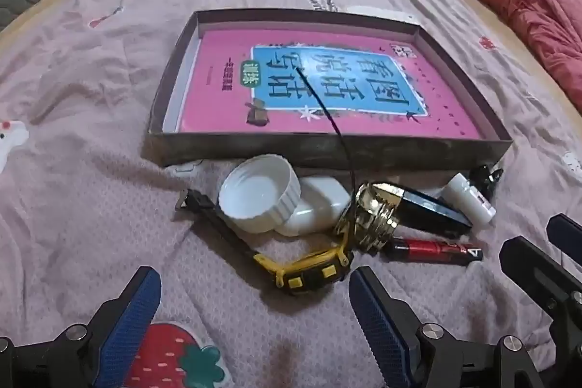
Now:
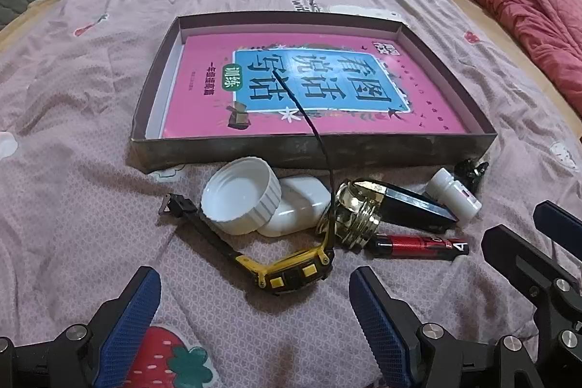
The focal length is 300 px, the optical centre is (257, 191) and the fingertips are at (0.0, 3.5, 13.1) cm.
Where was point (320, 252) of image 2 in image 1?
[339, 253]
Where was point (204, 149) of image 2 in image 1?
[222, 145]
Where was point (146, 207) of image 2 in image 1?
[162, 201]
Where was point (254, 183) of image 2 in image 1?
[273, 181]
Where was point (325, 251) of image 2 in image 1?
[344, 252]
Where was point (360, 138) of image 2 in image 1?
[379, 140]
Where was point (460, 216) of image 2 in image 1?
[474, 221]
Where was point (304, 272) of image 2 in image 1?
[324, 273]
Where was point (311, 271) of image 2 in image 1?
[330, 272]
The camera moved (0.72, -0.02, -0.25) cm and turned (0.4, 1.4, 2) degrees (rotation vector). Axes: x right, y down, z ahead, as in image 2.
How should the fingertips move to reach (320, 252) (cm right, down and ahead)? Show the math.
Same point in image 1: (339, 253)
Lens distortion: too large to triangulate
Estimated depth ≈ 15.5 cm
Right of the camera ≈ 3.4 cm
Down from the camera ≈ 3.3 cm
From the fingertips = (right, down, depth) - fingertips = (3.4, 3.3, 15.5) - (0.0, 3.5, 13.1) = (3.4, -0.2, 2.4) cm
Between the fingers? no
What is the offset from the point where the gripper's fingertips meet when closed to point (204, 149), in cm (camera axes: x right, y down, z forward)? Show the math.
Same point in image 1: (222, 145)
Lens distortion: small
Without the rotation = (222, 145) rotated by (-0.4, -1.4, -2) degrees = (213, 148)
Parallax in x = 213 - 204 = 9 px, too small to triangulate
Estimated depth ≈ 19.6 cm
Right of the camera = (x - centre x) * depth / focal length = (204 - 257) * 19.6 / 300 = -3.5 cm
Down from the camera = (y - centre y) * depth / focal length = (149 - 191) * 19.6 / 300 = -2.7 cm
From the fingertips = (right, down, depth) - fingertips = (-3.5, -2.7, 19.6) - (0.0, 3.5, 13.1) = (-3.5, -6.2, 6.5) cm
Between the fingers? no
